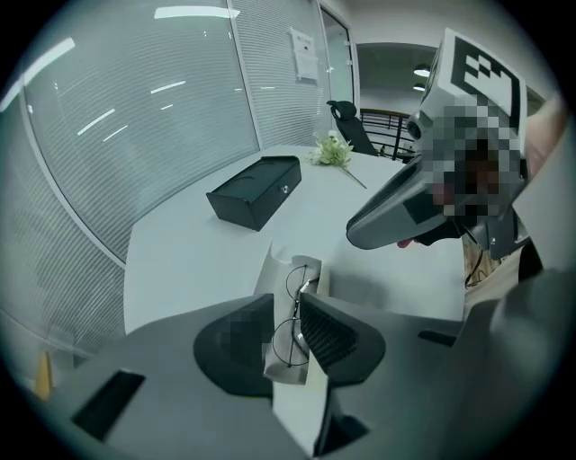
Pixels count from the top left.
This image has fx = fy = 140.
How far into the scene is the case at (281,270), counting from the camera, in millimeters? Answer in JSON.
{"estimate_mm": 219}
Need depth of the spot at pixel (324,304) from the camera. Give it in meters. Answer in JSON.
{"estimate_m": 0.086}
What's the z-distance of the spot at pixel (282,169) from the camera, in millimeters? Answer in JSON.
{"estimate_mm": 352}
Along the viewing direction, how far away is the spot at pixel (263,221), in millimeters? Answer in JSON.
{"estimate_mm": 299}
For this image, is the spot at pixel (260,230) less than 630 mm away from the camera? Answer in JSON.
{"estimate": true}
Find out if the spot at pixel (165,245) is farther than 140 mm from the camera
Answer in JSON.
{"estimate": true}
